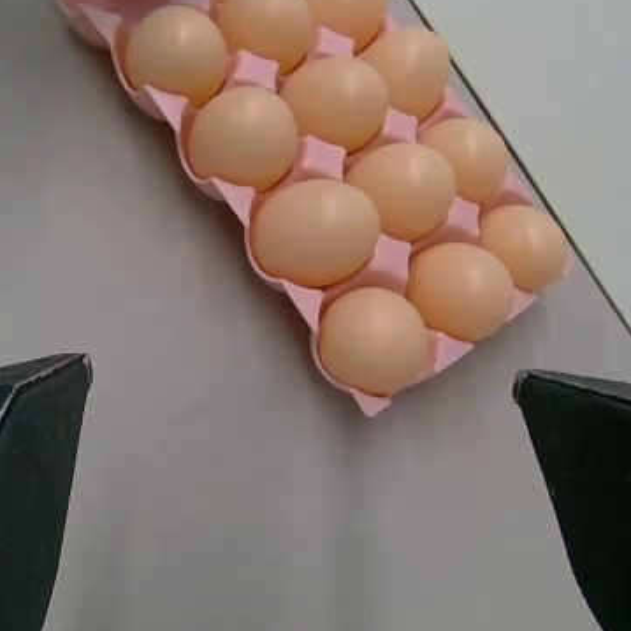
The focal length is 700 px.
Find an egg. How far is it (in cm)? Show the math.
Pixel: (408, 181)
Endpoints: (379, 148), (436, 225)
Size in pixels = √((436 - 379)² + (225 - 148)²) = 96 px
True size ≈ 3.8 cm
Depth = focal length · true size / size in pixels = 700 · 3.8 / 96 = 27.7 cm
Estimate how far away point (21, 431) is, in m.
0.074
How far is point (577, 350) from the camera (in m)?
0.316
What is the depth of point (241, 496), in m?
0.238
